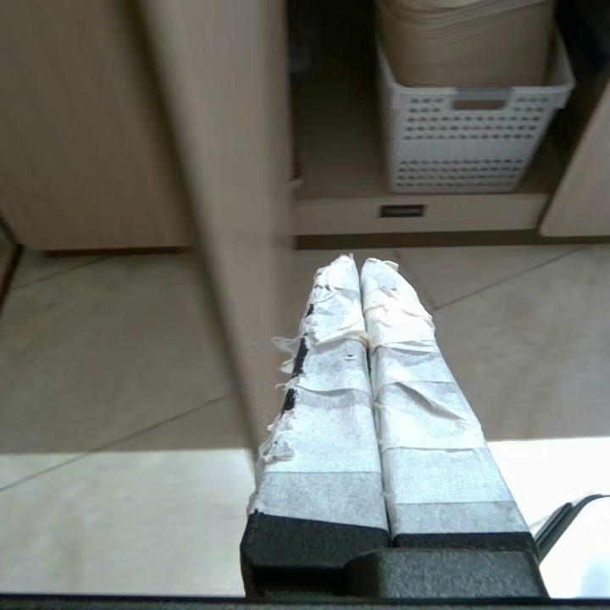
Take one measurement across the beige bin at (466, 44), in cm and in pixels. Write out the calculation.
Actual span ≈ 23.6 cm
Edges: (381, 44), (549, 44)
Apparent span = 549 - 381 = 168 px
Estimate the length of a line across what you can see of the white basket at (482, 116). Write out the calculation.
Actual span ≈ 24.3 cm
Edges: (384, 125), (554, 111)
Apparent span = √((554 - 384)² + (125 - 111)²) = 171 px
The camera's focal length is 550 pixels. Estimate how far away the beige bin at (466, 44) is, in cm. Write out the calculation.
Distance from the camera = focal length × actual span / apparent span = 550 × 23.6 / 168 = 77.3 cm
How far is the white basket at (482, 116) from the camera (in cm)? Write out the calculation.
Distance from the camera = focal length × actual span / apparent span = 550 × 24.3 / 171 = 78.2 cm
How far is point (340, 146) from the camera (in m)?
0.99
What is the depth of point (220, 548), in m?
0.69
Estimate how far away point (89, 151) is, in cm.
74.4
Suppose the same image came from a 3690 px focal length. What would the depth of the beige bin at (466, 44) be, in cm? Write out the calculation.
Distance from the camera = focal length × actual span / apparent span = 3690 × 23.6 / 168 = 518.4 cm
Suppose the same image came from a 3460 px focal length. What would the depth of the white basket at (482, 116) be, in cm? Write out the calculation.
Distance from the camera = focal length × actual span / apparent span = 3460 × 24.3 / 171 = 491.7 cm
